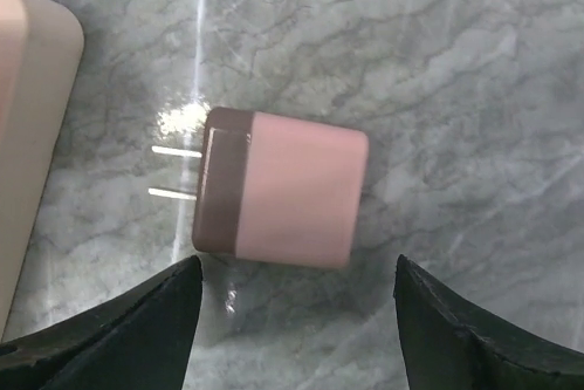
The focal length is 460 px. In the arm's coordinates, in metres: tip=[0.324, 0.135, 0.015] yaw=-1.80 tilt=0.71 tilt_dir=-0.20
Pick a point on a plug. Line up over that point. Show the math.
Plug: pixel (281, 196)
Where the gripper would land: (296, 264)
Gap right in the picture ≈ -0.002 m
Gap up in the picture ≈ 0.027 m
Picture right, in the arm's axes = (cos(yaw), sin(yaw)) = (cos(-1.80), sin(-1.80)) = (-0.227, -0.974)
Picture up, in the arm's axes = (-sin(yaw), cos(yaw)) = (0.974, -0.227)
Move = gap right · picture right + gap up · picture up = -0.002 · (-0.227, -0.974) + 0.027 · (0.974, -0.227) = (0.027, -0.004) m
New position = tip + move = (0.324, 0.135) + (0.027, -0.004) = (0.351, 0.131) m
Length of the move = √(0.027² + (-0.004)²) = 0.027 m
Lined up before moving (within 0.02 m)? 0.027 ≥ 0.02, so no
